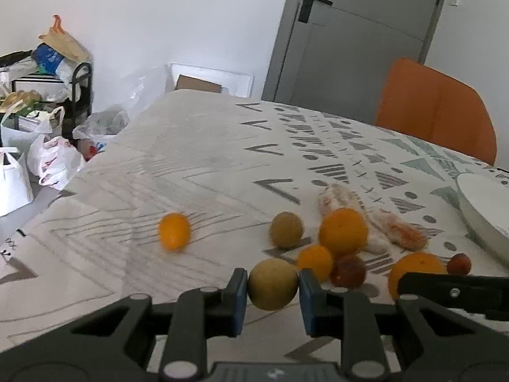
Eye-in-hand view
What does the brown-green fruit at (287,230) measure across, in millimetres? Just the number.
27
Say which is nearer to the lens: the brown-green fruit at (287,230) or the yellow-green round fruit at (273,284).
yellow-green round fruit
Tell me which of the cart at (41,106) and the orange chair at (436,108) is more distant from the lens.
cart
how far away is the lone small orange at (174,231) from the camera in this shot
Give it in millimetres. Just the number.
202
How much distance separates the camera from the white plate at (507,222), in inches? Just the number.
14.7
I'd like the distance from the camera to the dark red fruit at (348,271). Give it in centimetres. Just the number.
21.0
